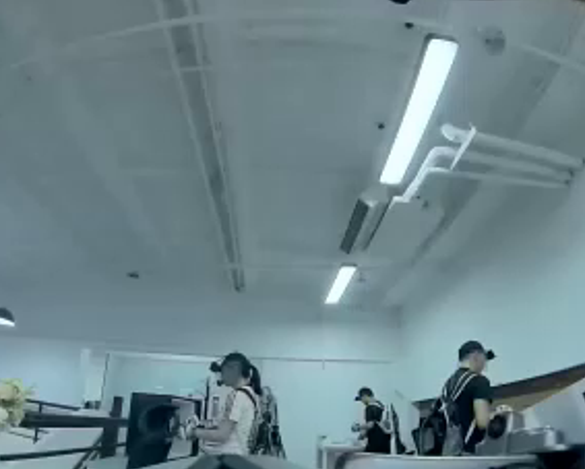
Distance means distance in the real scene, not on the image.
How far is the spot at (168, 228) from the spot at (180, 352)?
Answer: 2.29m
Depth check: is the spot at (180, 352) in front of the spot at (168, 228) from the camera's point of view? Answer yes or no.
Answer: no
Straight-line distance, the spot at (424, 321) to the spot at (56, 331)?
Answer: 6.40m
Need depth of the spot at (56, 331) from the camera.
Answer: 4.39m
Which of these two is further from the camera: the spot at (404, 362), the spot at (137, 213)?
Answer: the spot at (404, 362)
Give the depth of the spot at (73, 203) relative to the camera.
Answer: 3.42m
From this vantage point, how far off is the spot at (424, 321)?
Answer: 4.83m
